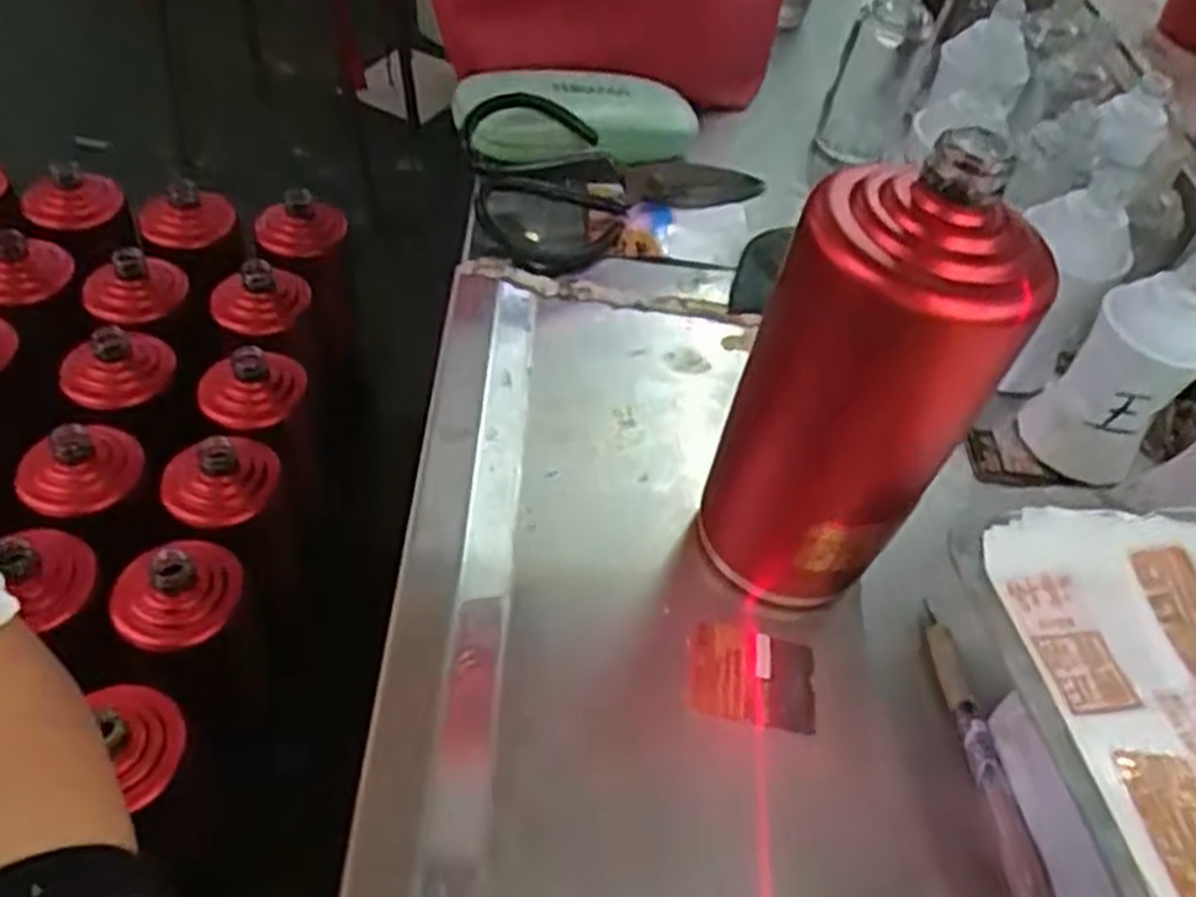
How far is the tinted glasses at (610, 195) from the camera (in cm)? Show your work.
Edges: (483, 99), (752, 199)
Physical size ≈ 17.0 cm
Size in the image = √((752 - 483)² + (199 - 99)²) = 287 px
Focal length ≈ 970 px
Distance = focal length · physical size / size in the image = 970 · 17.0 / 287 = 57.5 cm
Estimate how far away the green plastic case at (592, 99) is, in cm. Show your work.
Edges: (452, 117), (697, 117)
Physical size ≈ 15.2 cm
Size in the image = 697 - 452 = 245 px
Distance = focal length · physical size / size in the image = 970 · 15.2 / 245 = 60.2 cm
